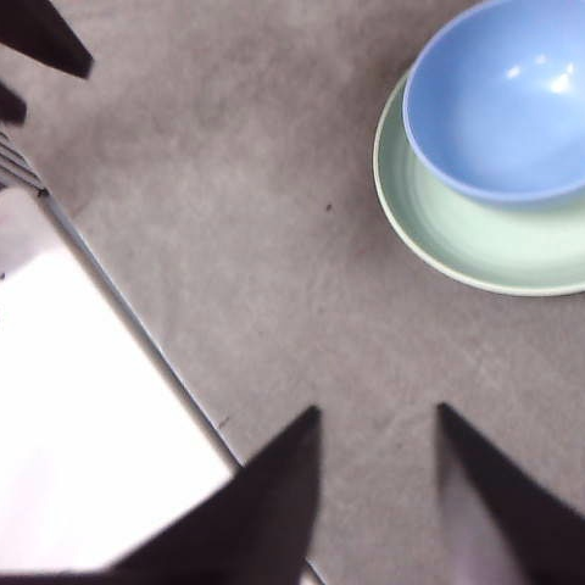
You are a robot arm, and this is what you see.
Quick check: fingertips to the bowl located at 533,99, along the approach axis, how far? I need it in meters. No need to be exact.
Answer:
0.27 m
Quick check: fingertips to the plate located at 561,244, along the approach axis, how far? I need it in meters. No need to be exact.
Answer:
0.20 m
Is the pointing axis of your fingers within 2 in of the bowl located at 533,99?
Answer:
nope
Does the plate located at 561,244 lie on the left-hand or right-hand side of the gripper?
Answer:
right
